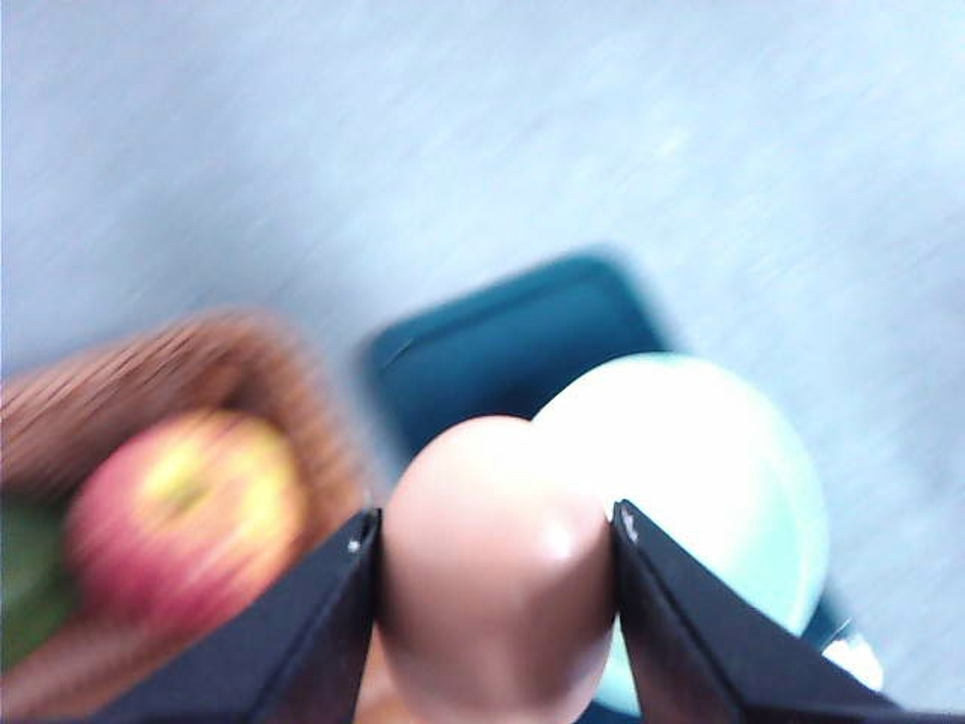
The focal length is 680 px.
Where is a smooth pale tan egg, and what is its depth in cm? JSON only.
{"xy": [498, 592], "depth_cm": 10.3}
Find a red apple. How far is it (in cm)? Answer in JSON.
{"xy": [186, 524], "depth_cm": 22.7}
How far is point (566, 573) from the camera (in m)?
0.11
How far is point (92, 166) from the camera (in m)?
0.35
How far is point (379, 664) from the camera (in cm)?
27.2
